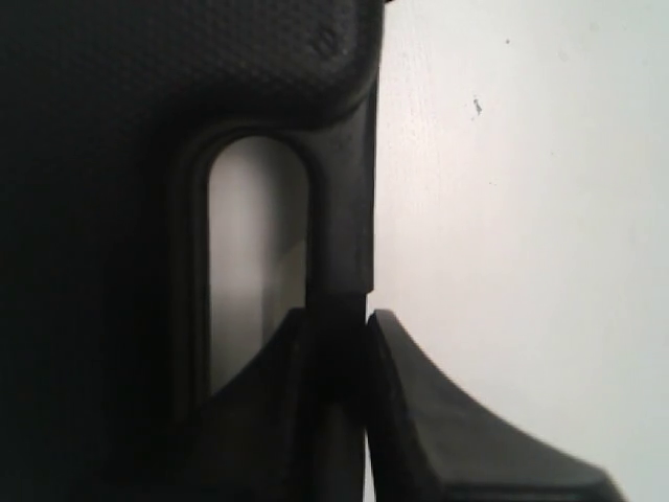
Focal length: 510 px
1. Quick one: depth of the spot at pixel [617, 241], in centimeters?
~15.8 cm.
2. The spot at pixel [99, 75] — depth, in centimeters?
~9.8 cm.
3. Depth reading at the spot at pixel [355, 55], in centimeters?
~10.0 cm.
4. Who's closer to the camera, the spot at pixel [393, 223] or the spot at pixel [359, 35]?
The spot at pixel [359, 35].
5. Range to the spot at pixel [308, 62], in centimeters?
~9.8 cm.
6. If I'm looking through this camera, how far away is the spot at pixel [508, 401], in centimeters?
~16.3 cm.
